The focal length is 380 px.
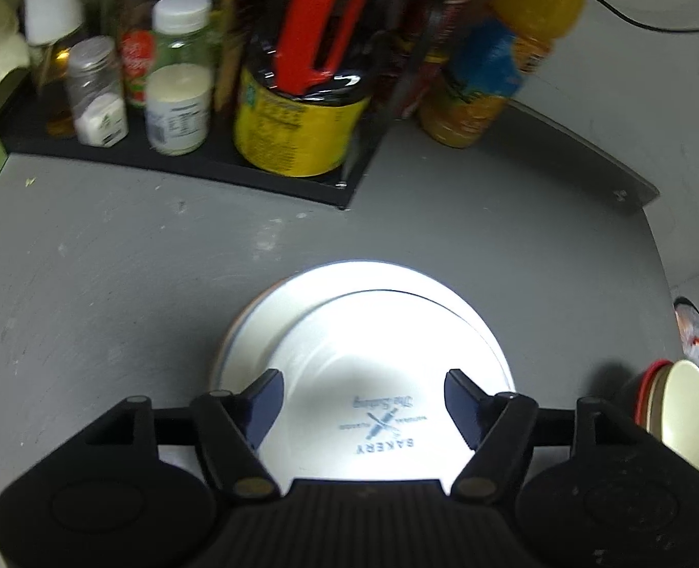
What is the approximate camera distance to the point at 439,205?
0.362 meters

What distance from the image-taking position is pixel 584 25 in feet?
0.990

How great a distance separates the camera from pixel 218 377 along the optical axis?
0.204 metres

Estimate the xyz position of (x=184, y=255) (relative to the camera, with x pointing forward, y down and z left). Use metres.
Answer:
(0.264, -0.021, 0.122)

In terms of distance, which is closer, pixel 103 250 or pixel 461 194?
pixel 103 250

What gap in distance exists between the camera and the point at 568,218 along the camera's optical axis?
0.434 meters

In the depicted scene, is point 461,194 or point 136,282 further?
point 461,194

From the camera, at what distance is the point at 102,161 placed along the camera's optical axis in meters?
0.265

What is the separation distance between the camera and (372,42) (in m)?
0.211

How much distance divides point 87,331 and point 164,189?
5.07 inches

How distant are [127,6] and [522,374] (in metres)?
0.453

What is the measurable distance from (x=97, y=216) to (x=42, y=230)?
53mm

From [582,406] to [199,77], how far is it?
30.1cm

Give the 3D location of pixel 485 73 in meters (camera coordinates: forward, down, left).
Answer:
(0.310, -0.202, -0.128)

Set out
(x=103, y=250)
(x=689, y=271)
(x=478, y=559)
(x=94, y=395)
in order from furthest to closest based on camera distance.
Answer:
(x=689, y=271)
(x=103, y=250)
(x=94, y=395)
(x=478, y=559)

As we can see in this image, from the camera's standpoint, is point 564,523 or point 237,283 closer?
point 564,523

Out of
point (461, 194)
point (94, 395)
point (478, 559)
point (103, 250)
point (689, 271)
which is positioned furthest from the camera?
point (689, 271)

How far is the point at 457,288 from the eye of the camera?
1.077ft

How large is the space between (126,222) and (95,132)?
0.083 meters

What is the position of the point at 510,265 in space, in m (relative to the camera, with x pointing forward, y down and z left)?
(0.362, -0.019, -0.162)

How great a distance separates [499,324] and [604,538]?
0.304 meters

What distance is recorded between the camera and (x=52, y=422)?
0.187 m

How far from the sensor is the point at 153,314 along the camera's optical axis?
241mm
